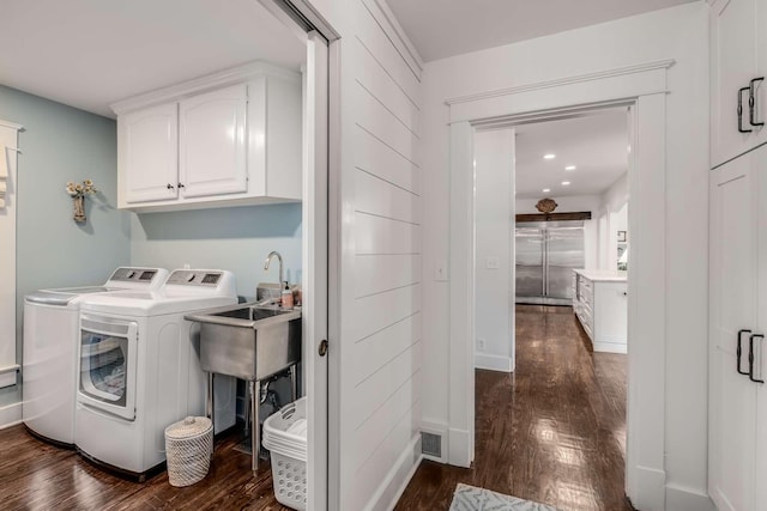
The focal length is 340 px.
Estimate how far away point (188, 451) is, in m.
1.838
